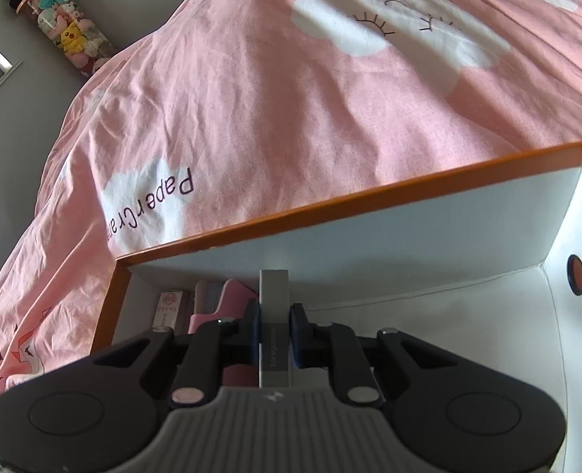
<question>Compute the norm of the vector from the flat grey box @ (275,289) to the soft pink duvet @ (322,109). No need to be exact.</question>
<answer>around 18 centimetres</answer>
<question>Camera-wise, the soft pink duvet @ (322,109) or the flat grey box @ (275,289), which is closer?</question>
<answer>the flat grey box</answer>
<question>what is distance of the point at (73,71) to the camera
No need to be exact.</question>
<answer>around 129 centimetres</answer>
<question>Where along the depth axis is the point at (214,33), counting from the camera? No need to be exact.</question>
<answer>around 27 centimetres</answer>
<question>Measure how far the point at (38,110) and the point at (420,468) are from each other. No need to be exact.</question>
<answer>around 189 centimetres</answer>
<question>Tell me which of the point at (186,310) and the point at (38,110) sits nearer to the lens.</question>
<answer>the point at (186,310)</answer>
